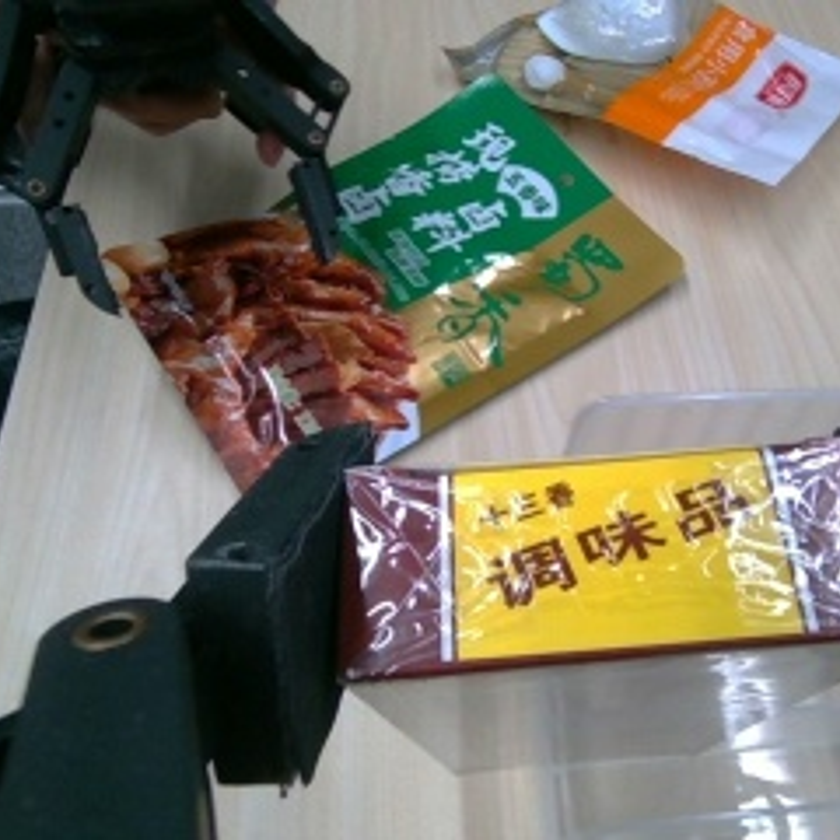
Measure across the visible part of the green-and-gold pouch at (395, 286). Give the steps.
Actual size ≈ 22.5 cm
Opposite edges: (180, 385), (606, 189)
Apparent size = √((606 - 180)² + (385 - 189)²) = 469 px
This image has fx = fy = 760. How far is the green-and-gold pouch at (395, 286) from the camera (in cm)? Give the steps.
Depth = focal length · actual size / apparent size = 760 · 22.5 / 469 = 36.5 cm
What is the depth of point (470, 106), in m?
0.414
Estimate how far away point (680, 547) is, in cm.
7.5
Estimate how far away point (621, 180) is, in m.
0.415
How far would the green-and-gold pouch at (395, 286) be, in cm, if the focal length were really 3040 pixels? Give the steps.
Depth = focal length · actual size / apparent size = 3040 · 22.5 / 469 = 145.8 cm
